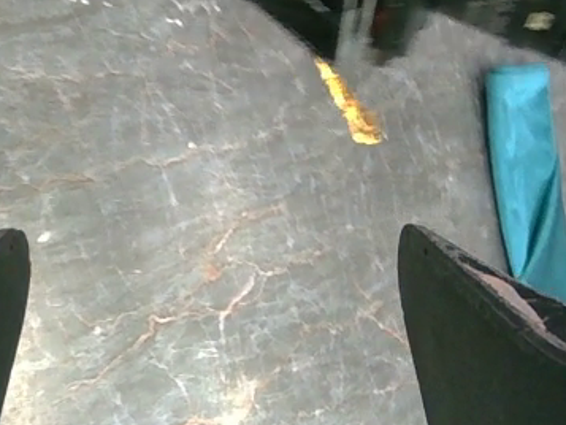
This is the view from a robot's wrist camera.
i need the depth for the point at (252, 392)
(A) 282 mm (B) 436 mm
B
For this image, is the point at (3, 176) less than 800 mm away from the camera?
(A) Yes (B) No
A
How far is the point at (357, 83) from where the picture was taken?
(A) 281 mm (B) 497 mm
B
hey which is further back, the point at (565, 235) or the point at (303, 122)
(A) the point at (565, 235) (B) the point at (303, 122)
A
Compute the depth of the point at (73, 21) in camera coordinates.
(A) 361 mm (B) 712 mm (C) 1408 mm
A
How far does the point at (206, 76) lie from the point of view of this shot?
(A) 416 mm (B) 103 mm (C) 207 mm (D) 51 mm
A
